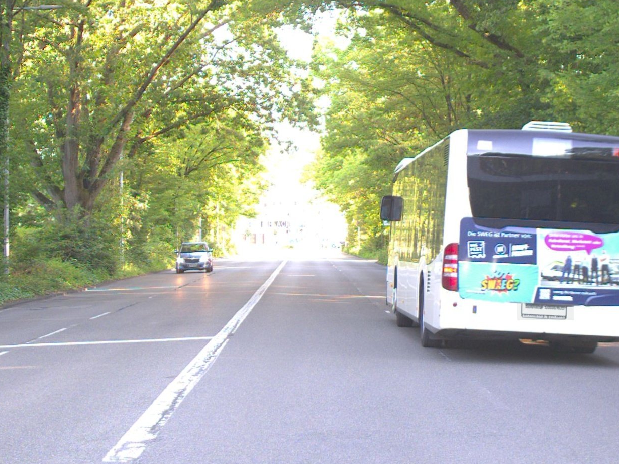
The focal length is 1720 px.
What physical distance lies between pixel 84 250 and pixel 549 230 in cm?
4526

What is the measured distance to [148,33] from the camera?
6860cm

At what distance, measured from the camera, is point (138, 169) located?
238ft

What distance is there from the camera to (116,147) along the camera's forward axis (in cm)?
6824

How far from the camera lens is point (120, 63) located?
68458 millimetres

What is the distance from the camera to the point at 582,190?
2044cm

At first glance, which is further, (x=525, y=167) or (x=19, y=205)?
(x=19, y=205)

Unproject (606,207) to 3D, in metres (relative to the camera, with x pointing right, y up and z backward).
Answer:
(3.52, 0.29, -20.43)

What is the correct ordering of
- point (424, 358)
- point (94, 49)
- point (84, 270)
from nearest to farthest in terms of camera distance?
point (424, 358) < point (84, 270) < point (94, 49)

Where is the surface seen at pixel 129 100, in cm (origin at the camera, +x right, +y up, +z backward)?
(-681, 493, -6496)

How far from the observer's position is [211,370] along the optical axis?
19207mm

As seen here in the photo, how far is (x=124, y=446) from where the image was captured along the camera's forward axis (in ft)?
41.0

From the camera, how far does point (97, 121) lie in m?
67.4

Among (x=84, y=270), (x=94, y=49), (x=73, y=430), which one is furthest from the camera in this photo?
(x=94, y=49)

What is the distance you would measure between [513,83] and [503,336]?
83.6 ft

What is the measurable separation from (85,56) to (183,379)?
151 feet

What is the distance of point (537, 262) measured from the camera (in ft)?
67.0

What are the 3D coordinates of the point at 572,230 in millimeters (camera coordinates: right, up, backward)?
(3109, 22, -20414)

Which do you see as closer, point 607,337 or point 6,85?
point 607,337

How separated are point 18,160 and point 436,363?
99.8ft

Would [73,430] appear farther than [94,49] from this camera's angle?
No

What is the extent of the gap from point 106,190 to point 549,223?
157 feet

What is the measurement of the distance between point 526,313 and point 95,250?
149 ft
